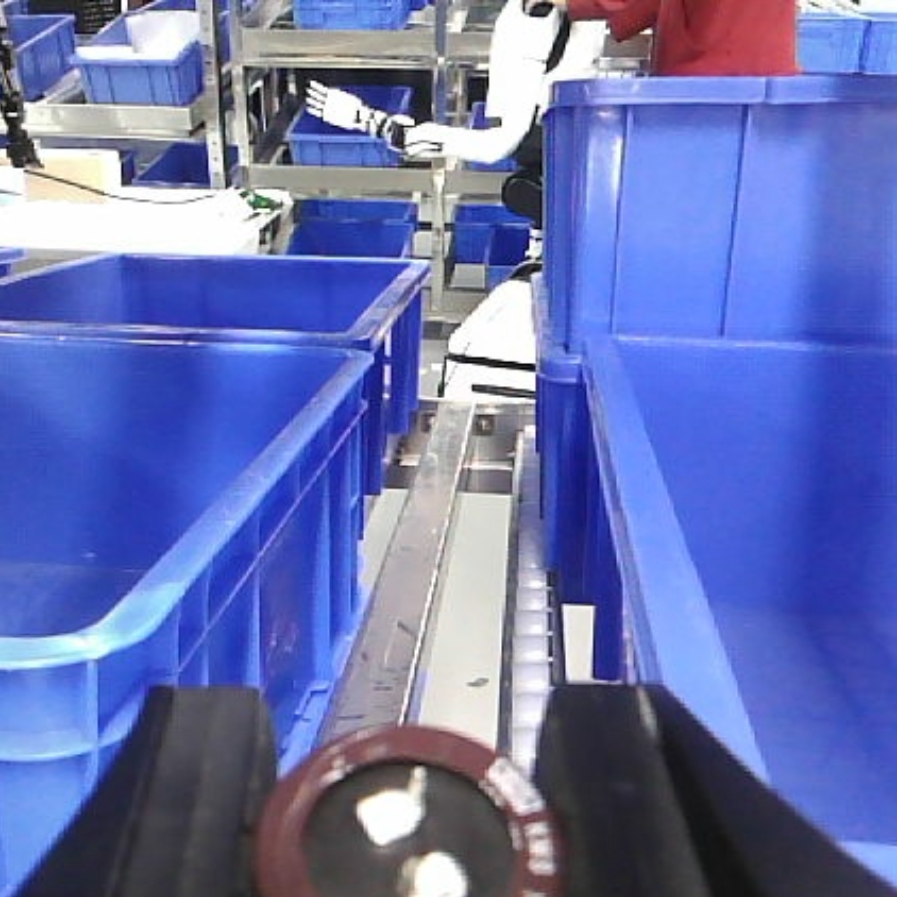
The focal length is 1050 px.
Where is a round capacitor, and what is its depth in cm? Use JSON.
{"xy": [407, 840], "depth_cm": 8.8}
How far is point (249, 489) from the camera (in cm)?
36.9
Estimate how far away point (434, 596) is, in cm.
67.0
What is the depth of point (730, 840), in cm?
8.2
